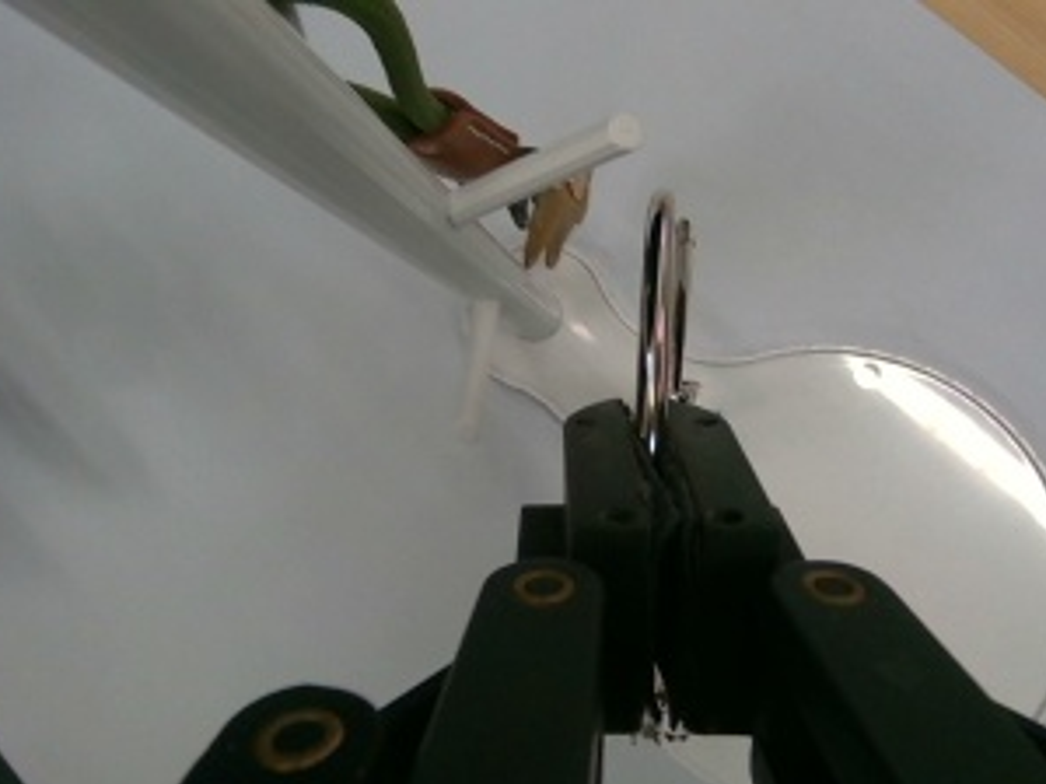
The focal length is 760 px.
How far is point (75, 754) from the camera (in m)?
0.341
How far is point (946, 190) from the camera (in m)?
0.278
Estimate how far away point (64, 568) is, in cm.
34.5
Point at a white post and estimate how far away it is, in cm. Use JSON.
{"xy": [208, 54], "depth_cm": 9.6}
